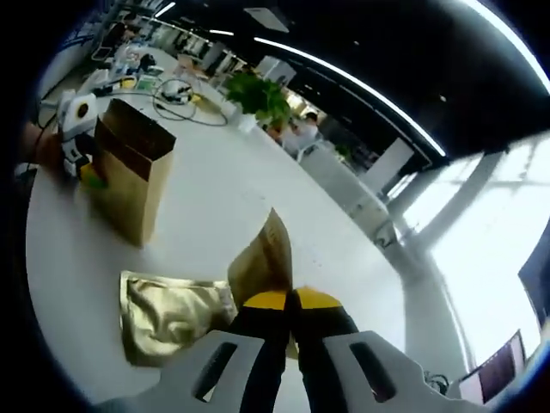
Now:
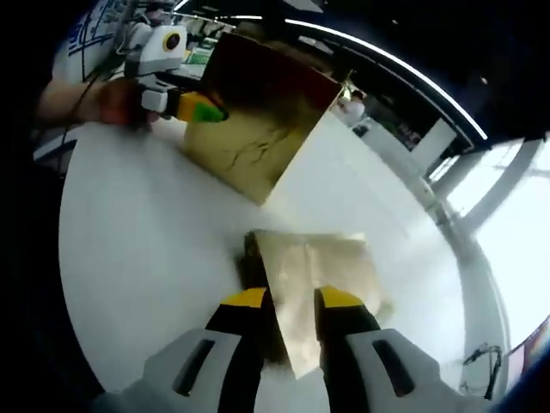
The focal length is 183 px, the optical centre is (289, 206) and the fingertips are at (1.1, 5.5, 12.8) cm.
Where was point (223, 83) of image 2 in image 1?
[103, 157]
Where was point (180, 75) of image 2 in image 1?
[91, 136]
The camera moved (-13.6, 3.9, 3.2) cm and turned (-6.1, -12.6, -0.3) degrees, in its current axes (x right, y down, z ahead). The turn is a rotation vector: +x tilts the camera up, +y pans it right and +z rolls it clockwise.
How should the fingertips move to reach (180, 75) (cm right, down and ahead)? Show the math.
Match in image 1: (91, 136)
Lens distortion: too large to triangulate
Depth ≈ 15.4 cm
Right of the camera ≈ -13.8 cm
Down from the camera ≈ -16.6 cm
Offset = (right, down, depth) − fingertips = (-13.8, -16.6, 15.4) − (1.1, 5.5, 12.8) = (-14.9, -22.1, 2.6) cm
Would closing now pinch that exact spot? no
